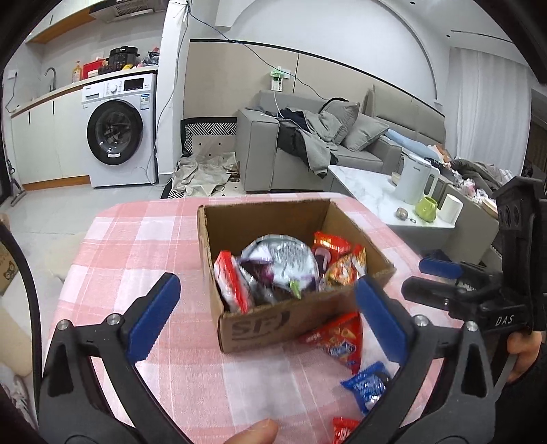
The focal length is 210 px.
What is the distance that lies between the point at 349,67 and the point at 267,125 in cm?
162.5

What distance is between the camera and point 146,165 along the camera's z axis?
1731 millimetres

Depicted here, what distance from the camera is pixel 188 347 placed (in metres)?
0.245

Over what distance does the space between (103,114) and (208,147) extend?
4.206ft

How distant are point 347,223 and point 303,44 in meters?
2.466

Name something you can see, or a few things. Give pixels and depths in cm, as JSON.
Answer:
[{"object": "pink checked tablecloth", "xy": [144, 239], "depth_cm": 41.8}, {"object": "brown cardboard box", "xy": [260, 324], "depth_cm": 20.5}, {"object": "washing machine", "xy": [116, 133], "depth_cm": 151.1}, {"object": "red snack bag", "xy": [338, 342], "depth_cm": 23.3}, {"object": "white side table", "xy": [376, 191], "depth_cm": 114.1}, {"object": "sofa", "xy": [258, 151], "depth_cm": 170.7}]

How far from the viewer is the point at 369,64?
2.037m

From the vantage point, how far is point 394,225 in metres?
0.834

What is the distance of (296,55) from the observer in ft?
6.196

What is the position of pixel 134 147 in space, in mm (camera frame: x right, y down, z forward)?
(-1186, -602, 1543)

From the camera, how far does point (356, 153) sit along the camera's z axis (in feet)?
6.479

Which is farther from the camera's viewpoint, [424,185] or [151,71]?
[151,71]

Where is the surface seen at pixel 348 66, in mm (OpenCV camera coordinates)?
(1032, -1879, 2039)

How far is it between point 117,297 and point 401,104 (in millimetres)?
3511

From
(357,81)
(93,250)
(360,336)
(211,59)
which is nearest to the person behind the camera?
(360,336)

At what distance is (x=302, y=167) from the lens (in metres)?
1.855

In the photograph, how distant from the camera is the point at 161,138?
1.666 metres

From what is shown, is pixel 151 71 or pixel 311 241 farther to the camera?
pixel 151 71
